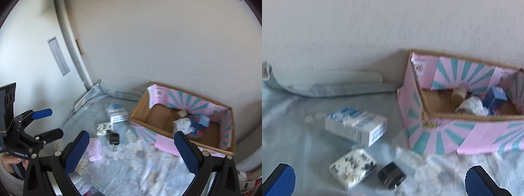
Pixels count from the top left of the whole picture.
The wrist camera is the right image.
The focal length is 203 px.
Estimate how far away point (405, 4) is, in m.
0.314
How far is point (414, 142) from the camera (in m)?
0.350
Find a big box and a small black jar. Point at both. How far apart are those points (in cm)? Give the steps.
Big box: pixel (466, 135), depth ≈ 31.9 cm
Small black jar: pixel (391, 176), depth ≈ 30.6 cm
Offset in the image plane ≈ 14.2 cm
Depth offset = 31.9 - 30.6 = 1.3 cm
Total distance = √(offset in the image plane² + depth offset²) = √(14.2² + 1.3²) = 14.3 cm
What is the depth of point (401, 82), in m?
0.447
